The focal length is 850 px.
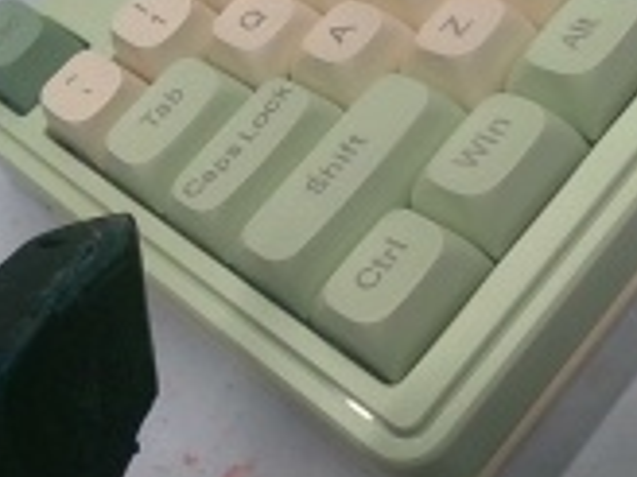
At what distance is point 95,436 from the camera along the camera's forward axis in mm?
95

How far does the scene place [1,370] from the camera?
0.077 metres

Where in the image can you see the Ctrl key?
(402,285)

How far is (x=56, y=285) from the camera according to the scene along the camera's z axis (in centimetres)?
9.2

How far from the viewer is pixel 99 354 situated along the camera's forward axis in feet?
0.317

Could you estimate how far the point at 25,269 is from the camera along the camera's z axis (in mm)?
97
